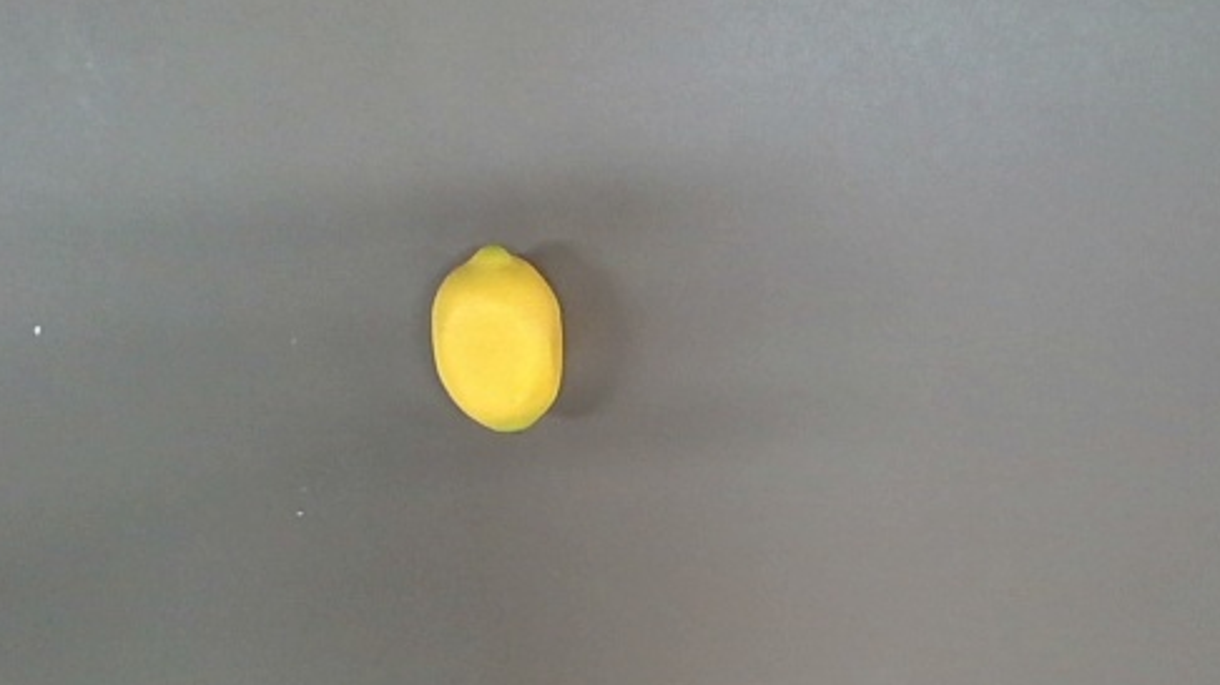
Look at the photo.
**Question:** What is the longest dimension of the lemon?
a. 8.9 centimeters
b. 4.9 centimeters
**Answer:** a.

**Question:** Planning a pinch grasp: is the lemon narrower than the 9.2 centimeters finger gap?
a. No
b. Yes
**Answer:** b.

